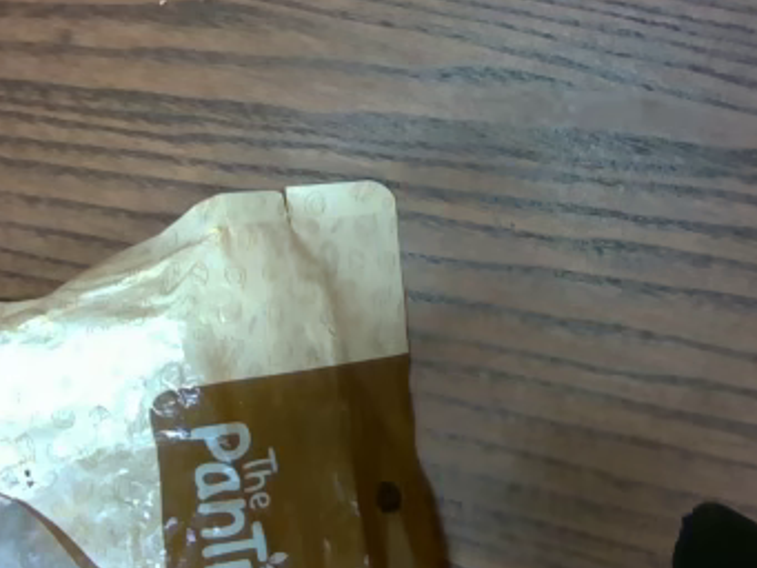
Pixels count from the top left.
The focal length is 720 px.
axial distance tip to the packet @ (147,422)	5.9 centimeters
the packet @ (147,422) offset left or right	left by 4.1 centimeters
